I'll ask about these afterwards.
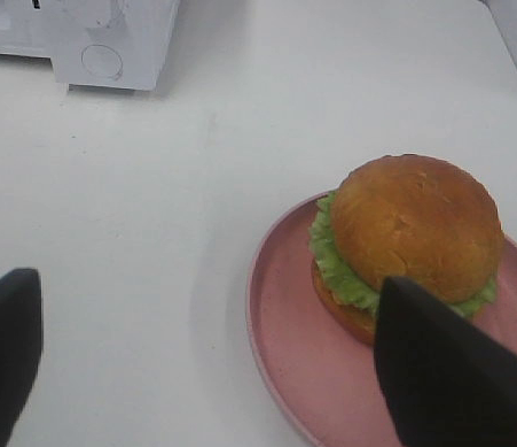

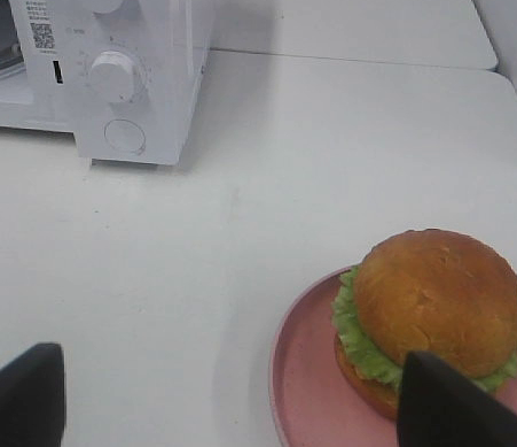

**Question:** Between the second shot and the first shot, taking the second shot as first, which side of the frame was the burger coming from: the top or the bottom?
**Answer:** the bottom

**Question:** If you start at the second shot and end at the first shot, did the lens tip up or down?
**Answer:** down

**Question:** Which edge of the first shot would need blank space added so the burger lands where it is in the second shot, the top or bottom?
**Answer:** top

